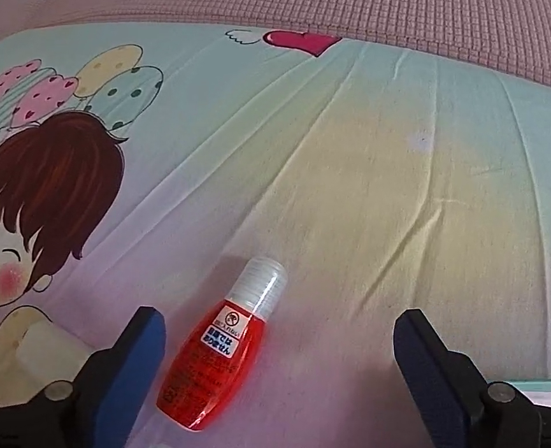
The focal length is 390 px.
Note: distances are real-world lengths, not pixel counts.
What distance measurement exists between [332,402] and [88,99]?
0.247 meters

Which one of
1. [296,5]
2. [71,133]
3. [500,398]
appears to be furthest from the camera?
[296,5]

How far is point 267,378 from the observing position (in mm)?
147

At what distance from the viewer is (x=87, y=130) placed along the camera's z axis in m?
0.230

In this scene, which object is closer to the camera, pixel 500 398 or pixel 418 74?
pixel 500 398

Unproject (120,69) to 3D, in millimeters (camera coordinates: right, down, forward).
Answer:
(-116, -114, 260)

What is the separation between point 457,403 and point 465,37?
263mm

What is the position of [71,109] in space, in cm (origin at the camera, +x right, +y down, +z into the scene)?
(-14.7, -8.1, 24.6)

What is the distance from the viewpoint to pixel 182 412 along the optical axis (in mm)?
130

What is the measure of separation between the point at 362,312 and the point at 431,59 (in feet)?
0.549

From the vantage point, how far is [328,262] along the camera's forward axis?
165 mm

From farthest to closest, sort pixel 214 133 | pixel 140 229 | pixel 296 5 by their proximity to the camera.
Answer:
pixel 296 5
pixel 214 133
pixel 140 229

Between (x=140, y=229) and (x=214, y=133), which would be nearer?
(x=140, y=229)

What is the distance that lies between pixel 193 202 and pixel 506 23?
269 millimetres

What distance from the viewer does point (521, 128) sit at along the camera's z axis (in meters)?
0.179

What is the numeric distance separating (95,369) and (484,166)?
18.2cm

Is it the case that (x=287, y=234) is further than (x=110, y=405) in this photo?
Yes

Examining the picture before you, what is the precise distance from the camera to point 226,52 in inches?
9.80

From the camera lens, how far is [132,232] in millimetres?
188

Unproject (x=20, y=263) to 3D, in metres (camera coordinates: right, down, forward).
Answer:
(-0.147, 0.024, 0.191)

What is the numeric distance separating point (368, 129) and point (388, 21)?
4.89 inches

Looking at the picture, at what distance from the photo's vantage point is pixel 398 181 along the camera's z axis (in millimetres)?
176

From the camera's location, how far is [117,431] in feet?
0.253
